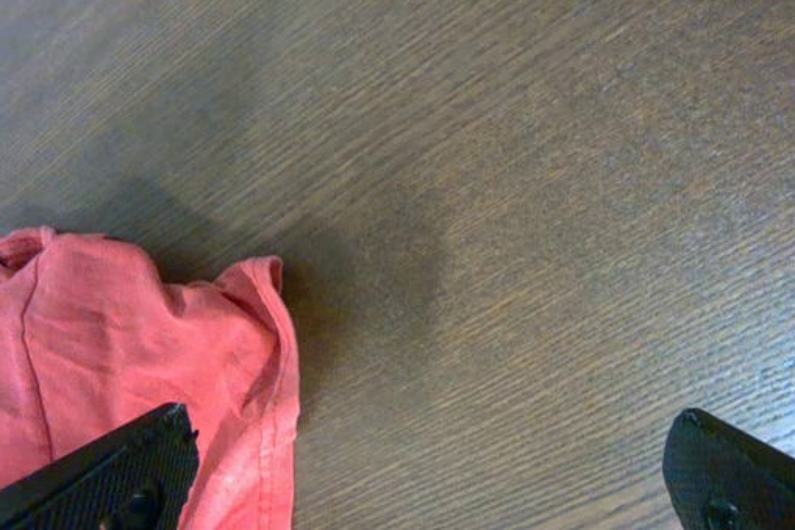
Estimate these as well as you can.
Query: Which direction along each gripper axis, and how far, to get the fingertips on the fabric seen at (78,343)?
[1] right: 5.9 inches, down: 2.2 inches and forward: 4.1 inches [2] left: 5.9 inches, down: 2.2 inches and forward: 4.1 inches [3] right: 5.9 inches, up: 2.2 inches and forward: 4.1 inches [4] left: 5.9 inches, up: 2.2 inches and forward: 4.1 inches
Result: [2] left: 5.9 inches, down: 2.2 inches and forward: 4.1 inches
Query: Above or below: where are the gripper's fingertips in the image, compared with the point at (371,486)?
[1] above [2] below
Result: [1] above
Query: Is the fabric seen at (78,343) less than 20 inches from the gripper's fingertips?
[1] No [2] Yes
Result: [2] Yes
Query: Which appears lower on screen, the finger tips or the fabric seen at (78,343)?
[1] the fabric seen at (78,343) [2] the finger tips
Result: [2] the finger tips
